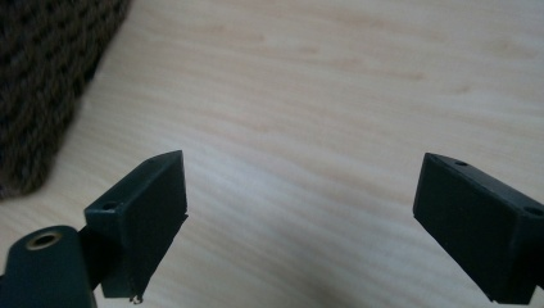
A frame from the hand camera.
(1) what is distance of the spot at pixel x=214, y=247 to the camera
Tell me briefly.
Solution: I'd say 14.3 cm.
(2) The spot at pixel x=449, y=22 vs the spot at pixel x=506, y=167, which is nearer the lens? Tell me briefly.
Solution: the spot at pixel x=506, y=167
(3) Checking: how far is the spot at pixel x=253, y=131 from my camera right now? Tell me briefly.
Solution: I'd say 18.6 cm.
